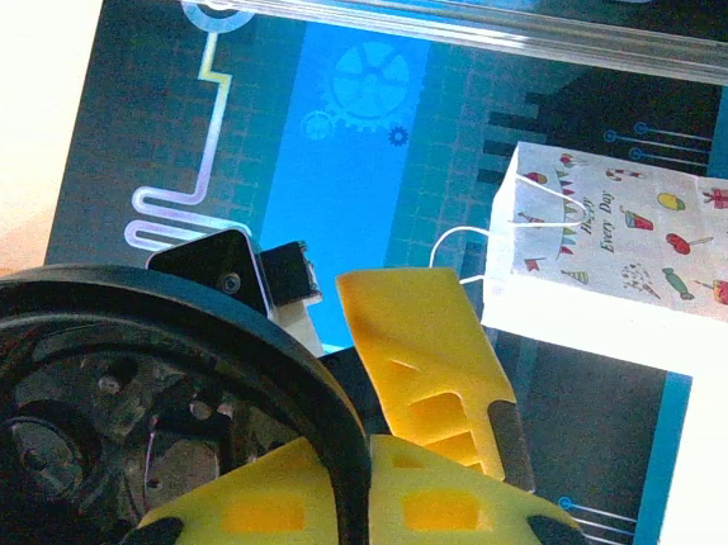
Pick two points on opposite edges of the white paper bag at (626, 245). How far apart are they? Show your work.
Real size ≈ 23.6 cm
Edge pixels: (606, 355), (642, 165)
Size in the image = sqrt((642 - 606)^2 + (355 - 165)^2) = 193 px
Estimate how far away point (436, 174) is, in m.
0.730
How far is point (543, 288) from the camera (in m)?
0.497
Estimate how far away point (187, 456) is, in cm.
9.3
